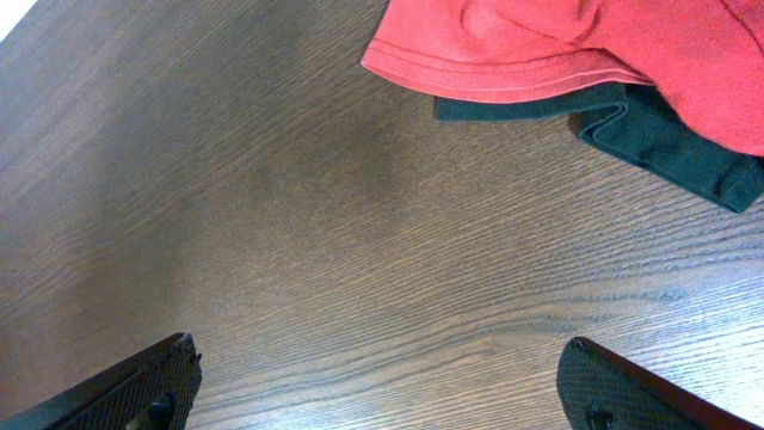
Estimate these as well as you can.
[request] How far does the camera sit from the dark green garment at (635, 129)? In cm, please.
[reply] Around 18.7 cm.
[request] How far does the camera sit from the red cloth at (499, 51)? In cm, please.
[reply] Around 20.8 cm.
[request] How far does the camera sit from the red garment at (449, 49)? In cm, please.
[reply] Around 21.6 cm.
[request] In which lateral direction, left or right, does the red cloth at (499, 51) sit relative to the gripper?
[reply] Confirmed: right.
[request] pointing at the dark green garment at (635, 129): required horizontal and vertical move
In cm, please.
[reply] Translate 12.4 cm to the right and 3.1 cm up.
[request] Is the gripper's aim off the red garment at (449, 49) by no more than 3.6 cm?
[reply] No.
